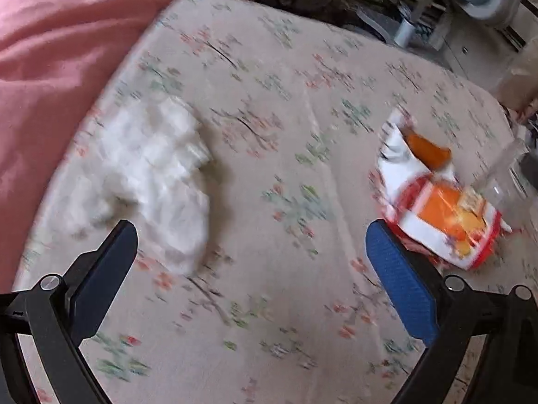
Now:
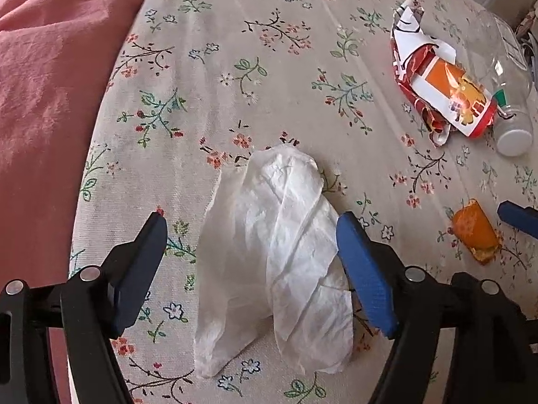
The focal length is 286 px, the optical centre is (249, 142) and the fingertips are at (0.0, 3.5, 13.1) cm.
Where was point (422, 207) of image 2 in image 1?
[356, 338]
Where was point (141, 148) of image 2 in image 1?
[77, 240]
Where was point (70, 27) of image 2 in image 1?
[38, 89]
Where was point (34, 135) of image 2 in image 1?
out of view
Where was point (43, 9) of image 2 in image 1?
[21, 62]
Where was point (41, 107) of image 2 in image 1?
[1, 169]
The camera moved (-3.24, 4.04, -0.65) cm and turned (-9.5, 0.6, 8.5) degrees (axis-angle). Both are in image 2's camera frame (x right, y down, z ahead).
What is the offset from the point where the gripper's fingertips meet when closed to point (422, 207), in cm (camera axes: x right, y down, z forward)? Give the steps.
Match in image 1: (356, 338)
Lens distortion: large, but it mostly cancels out here
With the camera's turn undone = (356, 338) rotated by (9.5, -0.6, -8.5) degrees = (366, 259)
Parallax in x = 366 - 422 = -56 px
Pixels from centre = 366 - 249 = 117 px
Depth = (focal length · move right - pixels from centre · move ahead) / parallax = (286 · (-3.24) - 117 · (-0.65)) / (-56) = (-926.64 - (-76.05)) / (-56) = -850.59 / (-56) = 15.2 cm
Right of the camera ≈ 10.8 cm
Down from the camera ≈ 4.0 cm
Offset = (right, down, depth) - fingertips = (10.8, 4.0, 15.2) - (0.0, 3.5, 13.1) = (10.8, 0.5, 2.1) cm
Would closing now pinch that exact spot? no
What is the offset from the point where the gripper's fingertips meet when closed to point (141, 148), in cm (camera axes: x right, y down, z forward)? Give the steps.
Match in image 1: (77, 240)
Lens distortion: too large to triangulate
Estimated depth ≈ 14.9 cm
Right of the camera ≈ -5.9 cm
Down from the camera ≈ 0.3 cm
Offset = (right, down, depth) - fingertips = (-5.9, 0.3, 14.9) - (0.0, 3.5, 13.1) = (-5.9, -3.2, 1.8) cm
Would closing now pinch that exact spot? no
